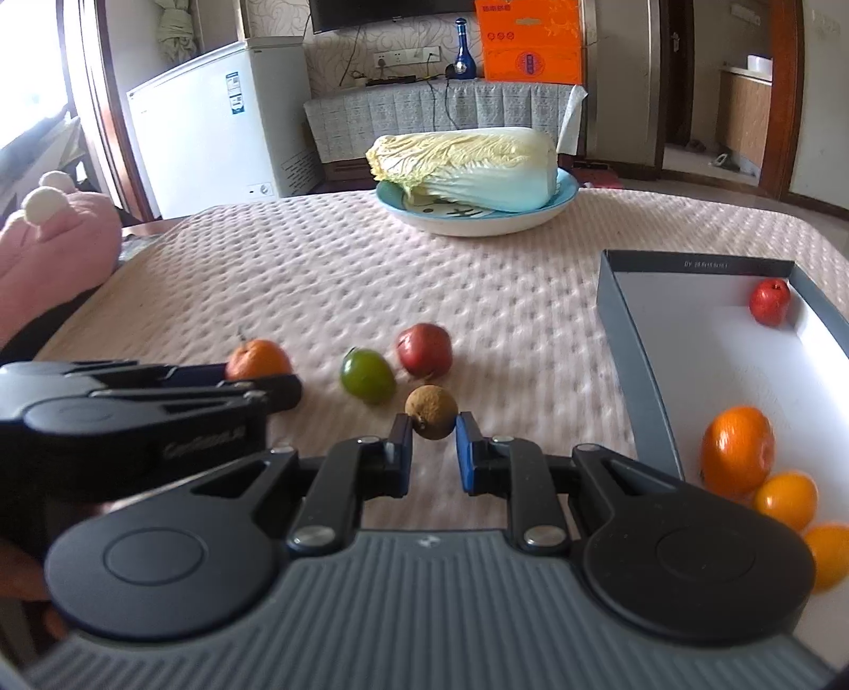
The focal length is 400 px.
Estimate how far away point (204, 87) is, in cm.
128.2
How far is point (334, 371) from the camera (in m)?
0.228
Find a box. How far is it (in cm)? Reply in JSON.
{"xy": [531, 39], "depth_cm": 119.7}
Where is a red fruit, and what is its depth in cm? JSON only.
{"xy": [423, 348], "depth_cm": 20.1}
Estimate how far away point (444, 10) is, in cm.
143.1
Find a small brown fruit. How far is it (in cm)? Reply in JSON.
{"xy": [431, 408], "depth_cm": 13.4}
